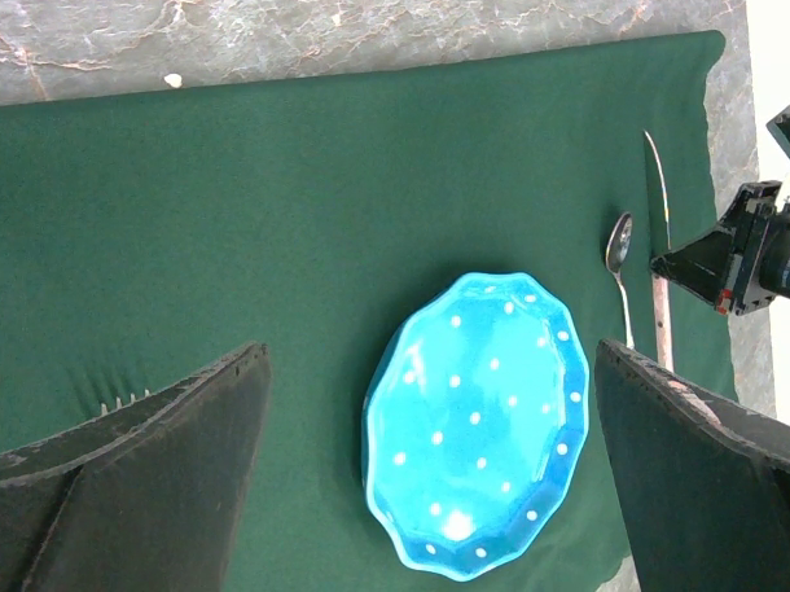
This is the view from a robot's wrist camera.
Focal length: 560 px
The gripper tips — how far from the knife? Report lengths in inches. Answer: ~16.9 inches
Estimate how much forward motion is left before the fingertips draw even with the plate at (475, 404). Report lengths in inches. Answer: ~3.7 inches
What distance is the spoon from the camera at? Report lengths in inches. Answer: ~18.5 inches
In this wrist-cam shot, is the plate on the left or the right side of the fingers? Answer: right
